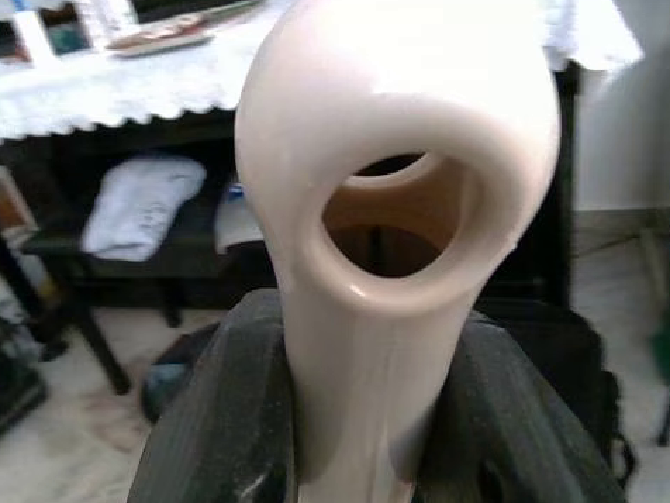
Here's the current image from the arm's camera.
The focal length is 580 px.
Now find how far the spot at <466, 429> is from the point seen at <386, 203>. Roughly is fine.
3 cm

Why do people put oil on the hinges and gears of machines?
Oil reduces friction, so the parts move smoothly and wear out more slowly.

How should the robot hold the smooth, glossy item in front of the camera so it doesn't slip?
Firmly, with even pressure from both sides.

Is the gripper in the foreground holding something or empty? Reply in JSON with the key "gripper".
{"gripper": "holding something"}

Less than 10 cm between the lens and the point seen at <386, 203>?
yes

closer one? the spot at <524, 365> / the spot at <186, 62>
the spot at <524, 365>

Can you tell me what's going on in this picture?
A dark two-fingered gripper is around a glossy cream-coloured object with a hole through its rounded end, in a room with a dark table draped in a scalloped white cloth.

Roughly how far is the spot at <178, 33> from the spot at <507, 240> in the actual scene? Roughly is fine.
92 cm

